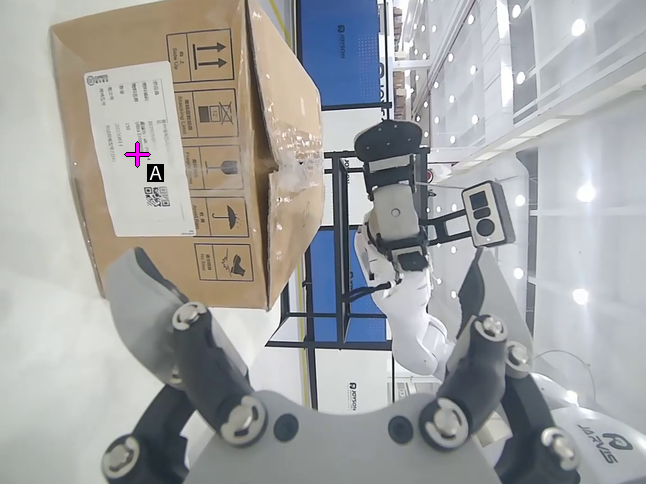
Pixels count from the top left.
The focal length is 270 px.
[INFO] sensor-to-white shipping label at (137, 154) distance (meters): 0.198
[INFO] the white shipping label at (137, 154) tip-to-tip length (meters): 0.127
